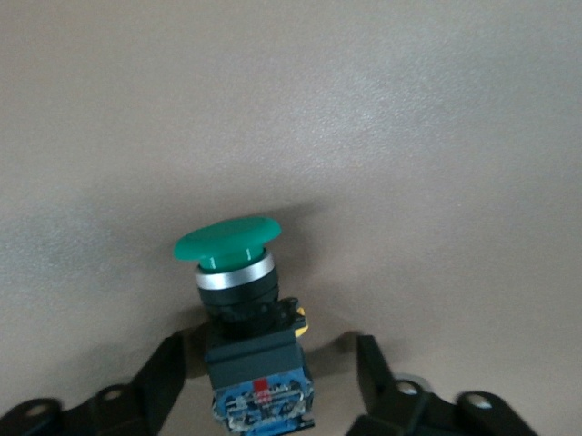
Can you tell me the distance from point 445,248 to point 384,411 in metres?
0.079

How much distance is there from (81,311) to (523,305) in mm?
192

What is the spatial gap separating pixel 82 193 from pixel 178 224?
40 millimetres

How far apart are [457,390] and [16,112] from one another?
0.220 metres

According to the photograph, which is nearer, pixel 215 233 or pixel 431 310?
pixel 215 233

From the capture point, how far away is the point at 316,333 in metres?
0.153

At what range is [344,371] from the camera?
0.156 meters

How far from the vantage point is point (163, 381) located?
0.130 m

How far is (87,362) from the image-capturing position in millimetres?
149

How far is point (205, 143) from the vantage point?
141mm

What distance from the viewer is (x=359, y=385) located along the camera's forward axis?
147 millimetres

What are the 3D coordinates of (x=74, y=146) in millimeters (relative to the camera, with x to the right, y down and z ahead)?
(-87, -29, 139)

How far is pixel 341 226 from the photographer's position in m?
0.148

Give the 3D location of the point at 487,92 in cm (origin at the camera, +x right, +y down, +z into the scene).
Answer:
(8.1, -5.3, 14.4)

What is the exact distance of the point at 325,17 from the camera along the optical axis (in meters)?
0.138

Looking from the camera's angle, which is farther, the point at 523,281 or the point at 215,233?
the point at 523,281

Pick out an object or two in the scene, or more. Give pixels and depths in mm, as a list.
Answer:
- button (244, 318): 129 mm
